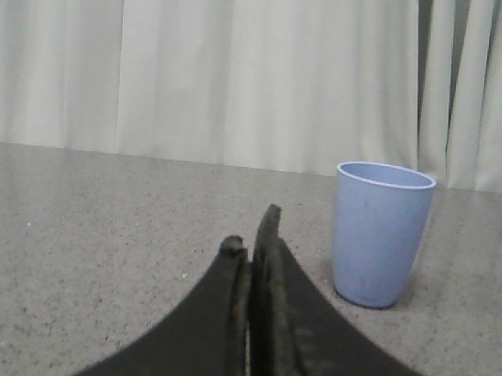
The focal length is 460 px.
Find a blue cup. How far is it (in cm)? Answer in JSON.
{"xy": [382, 199], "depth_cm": 34.2}
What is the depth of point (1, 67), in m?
0.755
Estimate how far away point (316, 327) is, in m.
0.077
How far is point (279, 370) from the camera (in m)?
0.071
